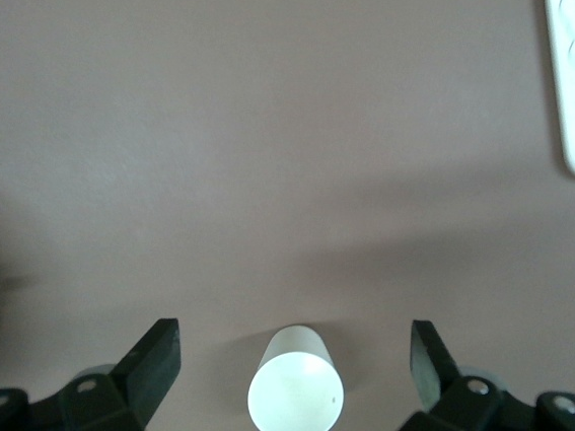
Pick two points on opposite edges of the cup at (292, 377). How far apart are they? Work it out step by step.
Physical size ≈ 7.0 cm
Endpoints: (254, 377), (340, 377)
Apparent size = 340 − 254 = 86 px
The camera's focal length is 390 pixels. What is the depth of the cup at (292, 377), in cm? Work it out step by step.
Depth = focal length × physical size ÷ apparent size = 390 × 7.0 ÷ 86 = 31.7 cm
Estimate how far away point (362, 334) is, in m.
0.401
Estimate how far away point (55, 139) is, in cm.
36.6
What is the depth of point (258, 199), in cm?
38.5
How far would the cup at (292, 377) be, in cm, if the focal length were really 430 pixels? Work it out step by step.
Depth = focal length × physical size ÷ apparent size = 430 × 7.0 ÷ 86 = 35.0 cm
